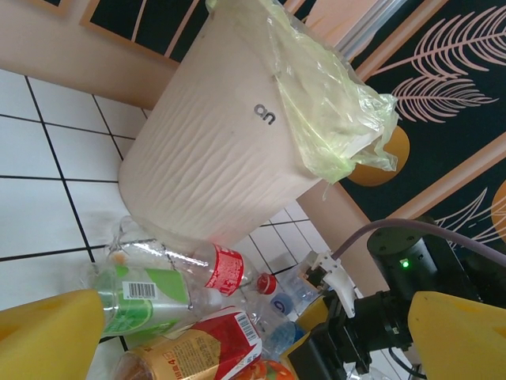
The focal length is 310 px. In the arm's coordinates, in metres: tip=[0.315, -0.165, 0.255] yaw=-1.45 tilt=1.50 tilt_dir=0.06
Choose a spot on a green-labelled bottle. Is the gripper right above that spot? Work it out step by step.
Green-labelled bottle: pixel (138, 297)
Going straight down, the gripper lands: below the image
Gap right in the image ≈ 0.016 m
Gap up in the image ≈ 0.126 m
Image right, in the arm's axes = (cos(yaw), sin(yaw)) = (cos(-1.45), sin(-1.45)) = (0.121, -0.993)
Image up, in the arm's axes = (-sin(yaw), cos(yaw)) = (0.993, 0.121)
Move = gap right × image right + gap up × image up = 0.016 × (0.121, -0.993) + 0.126 × (0.993, 0.121) = (0.127, -0.001) m
Goal = tip + move = (0.315, -0.165) + (0.127, -0.001) = (0.442, -0.166) m
Distance to move = √(0.127² + (-0.001)²) = 0.127 m
Lined up (within 0.02 m)? 0.127 ≥ 0.02, so no
